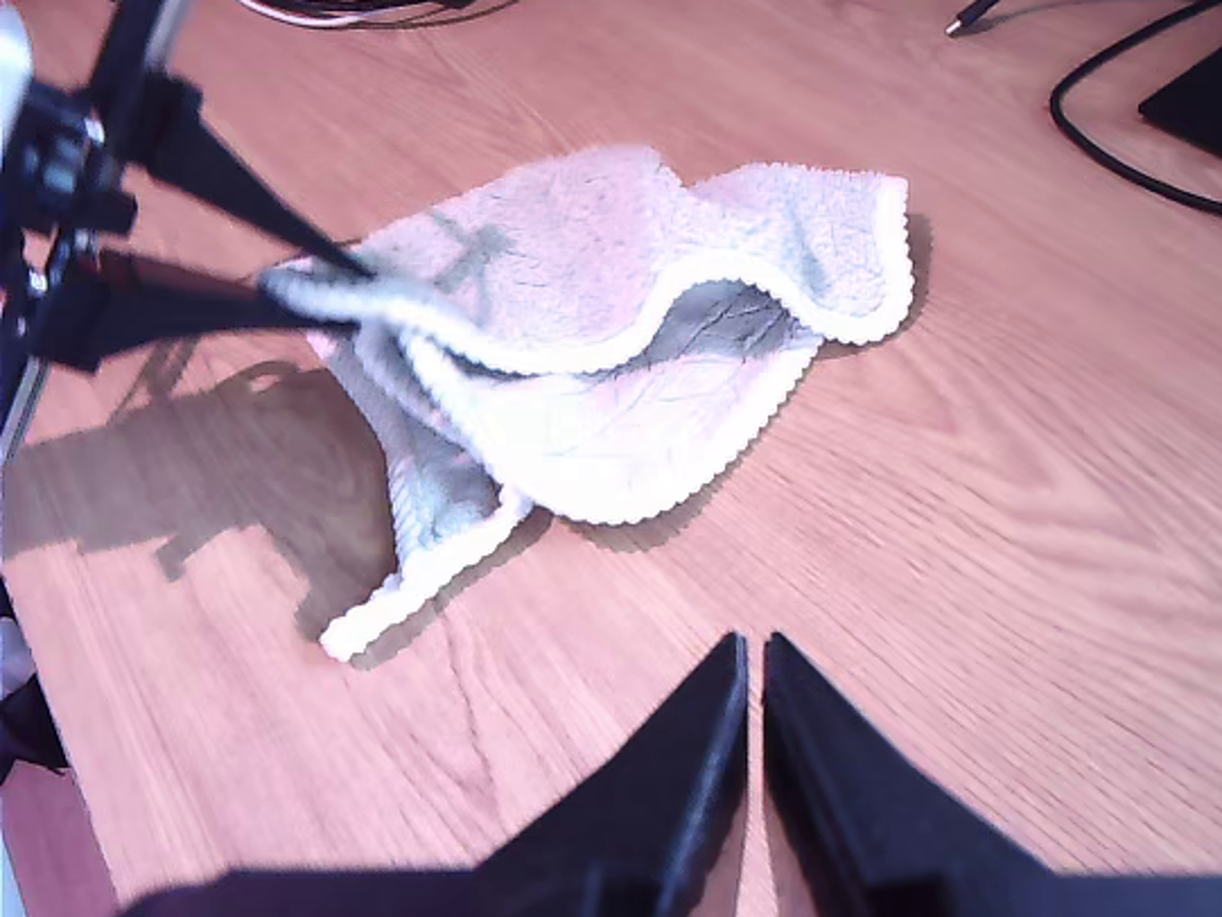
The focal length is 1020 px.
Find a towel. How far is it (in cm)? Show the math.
Position in the image: (583, 330)
Edges: (378, 436), (905, 219)
Size in the image = √((905 - 378)² + (436 - 219)²) = 570 px
Physical size ≈ 20.6 cm
Distance = focal length × physical size / size in the image = 1020 × 20.6 / 570 = 36.9 cm
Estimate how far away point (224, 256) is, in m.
0.47
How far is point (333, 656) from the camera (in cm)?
31.5
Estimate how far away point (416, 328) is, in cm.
34.3
